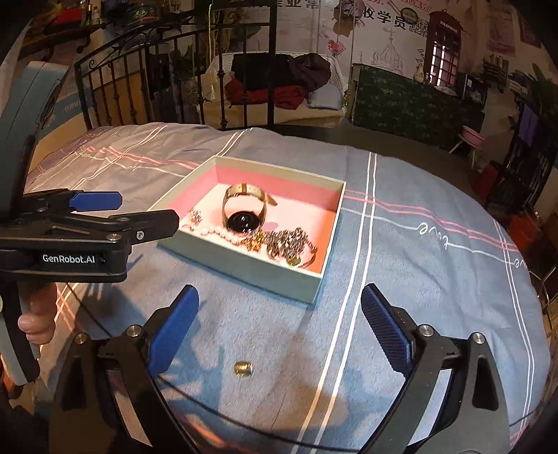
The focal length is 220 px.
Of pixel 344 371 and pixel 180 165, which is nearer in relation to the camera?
pixel 344 371

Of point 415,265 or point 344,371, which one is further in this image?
point 415,265

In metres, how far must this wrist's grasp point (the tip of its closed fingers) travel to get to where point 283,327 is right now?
0.072

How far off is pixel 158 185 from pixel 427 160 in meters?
2.277

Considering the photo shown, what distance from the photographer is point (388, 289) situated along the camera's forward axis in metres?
0.202

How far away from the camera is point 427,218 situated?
278 millimetres

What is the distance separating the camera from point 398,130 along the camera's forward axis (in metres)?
2.040

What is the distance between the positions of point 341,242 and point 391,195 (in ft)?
0.501

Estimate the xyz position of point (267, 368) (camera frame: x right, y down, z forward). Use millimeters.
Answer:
(-9, 116, 147)

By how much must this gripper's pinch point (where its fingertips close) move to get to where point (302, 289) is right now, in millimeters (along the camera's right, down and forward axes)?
(20, 19, 52)

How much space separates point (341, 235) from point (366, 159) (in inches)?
9.45

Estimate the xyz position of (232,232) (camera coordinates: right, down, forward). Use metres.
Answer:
(-0.056, 0.008, 0.254)

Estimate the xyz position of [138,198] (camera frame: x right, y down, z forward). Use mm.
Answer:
(-247, -47, 321)

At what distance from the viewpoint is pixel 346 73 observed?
2028 millimetres

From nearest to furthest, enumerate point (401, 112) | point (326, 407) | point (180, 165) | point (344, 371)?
point (326, 407), point (344, 371), point (180, 165), point (401, 112)

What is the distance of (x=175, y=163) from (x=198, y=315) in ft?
1.138

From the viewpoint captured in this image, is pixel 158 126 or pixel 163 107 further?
pixel 163 107

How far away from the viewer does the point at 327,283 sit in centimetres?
21.1

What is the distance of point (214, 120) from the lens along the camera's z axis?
1348 mm

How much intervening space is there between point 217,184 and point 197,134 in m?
0.295

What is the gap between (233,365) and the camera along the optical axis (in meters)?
0.147

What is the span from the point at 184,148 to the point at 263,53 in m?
1.482

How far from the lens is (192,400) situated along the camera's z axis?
11.7 cm

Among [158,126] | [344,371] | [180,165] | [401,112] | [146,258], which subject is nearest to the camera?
[344,371]

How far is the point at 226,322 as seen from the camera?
175mm

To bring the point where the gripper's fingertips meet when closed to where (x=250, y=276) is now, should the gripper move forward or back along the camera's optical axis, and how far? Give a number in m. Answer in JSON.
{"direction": "forward", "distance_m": 0.068}

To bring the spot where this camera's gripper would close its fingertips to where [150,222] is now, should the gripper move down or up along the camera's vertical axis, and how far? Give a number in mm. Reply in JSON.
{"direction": "up", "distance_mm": 38}
